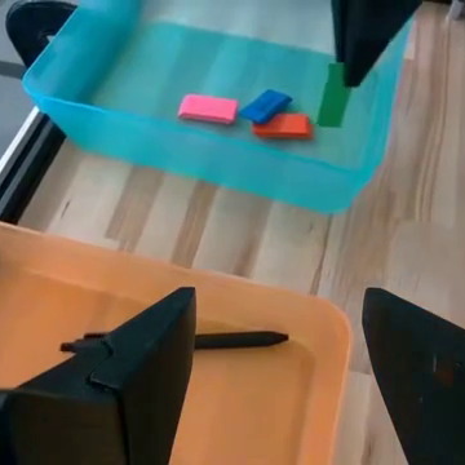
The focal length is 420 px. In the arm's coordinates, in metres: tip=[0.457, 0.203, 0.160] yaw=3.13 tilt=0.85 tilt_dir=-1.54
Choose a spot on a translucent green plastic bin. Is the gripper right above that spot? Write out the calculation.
Translucent green plastic bin: at (220, 146)
Spot straight below the gripper: (282, 400)
Error right in the picture ≈ -0.037 m
Error up in the picture ≈ 0.156 m
Picture right, in the arm's axes = (cos(yaw), sin(yaw)) = (cos(3.13), sin(3.13)) = (-1.000, 0.012)
Picture up, in the arm's axes = (-sin(yaw), cos(yaw)) = (-0.012, -1.000)
Move = error right × picture right + error up × picture up = -0.037 × (-1.000, 0.012) + 0.156 × (-0.012, -1.000) = (0.035, -0.156) m
Goal = tip + move = (0.457, 0.203) + (0.035, -0.156) = (0.492, 0.047) m
Distance to move = √(0.035² + (-0.156)²) = 0.160 m
Lined up (within 0.02 m)? 0.160 ≥ 0.02, so no
